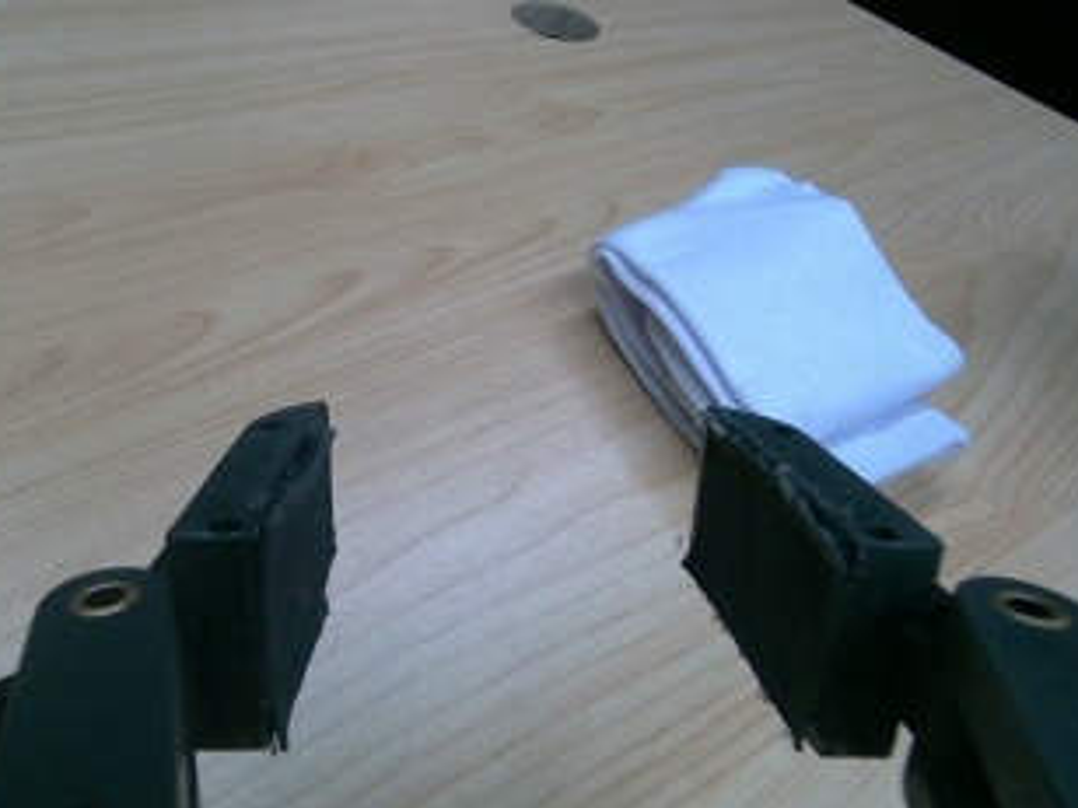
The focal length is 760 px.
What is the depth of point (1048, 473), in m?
0.240
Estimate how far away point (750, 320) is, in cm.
21.2
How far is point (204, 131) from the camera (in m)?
0.293
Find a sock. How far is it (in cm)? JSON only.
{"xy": [782, 316], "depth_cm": 21.5}
